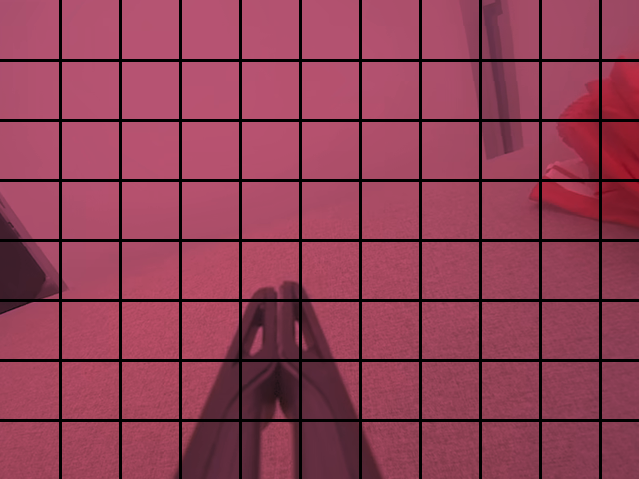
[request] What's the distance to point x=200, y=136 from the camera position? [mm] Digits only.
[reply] 796
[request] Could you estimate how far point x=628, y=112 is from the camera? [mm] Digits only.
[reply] 287
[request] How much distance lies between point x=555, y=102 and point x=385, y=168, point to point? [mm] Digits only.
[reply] 292
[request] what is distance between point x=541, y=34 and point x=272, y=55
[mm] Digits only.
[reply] 430
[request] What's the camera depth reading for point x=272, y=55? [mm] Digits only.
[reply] 737
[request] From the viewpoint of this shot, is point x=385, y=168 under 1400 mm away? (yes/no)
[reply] Yes.
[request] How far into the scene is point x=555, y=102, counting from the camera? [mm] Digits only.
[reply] 758
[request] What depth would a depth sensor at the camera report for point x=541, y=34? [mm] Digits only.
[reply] 720
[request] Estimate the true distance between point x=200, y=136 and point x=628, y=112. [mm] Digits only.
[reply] 669
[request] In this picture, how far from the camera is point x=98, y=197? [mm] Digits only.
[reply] 853
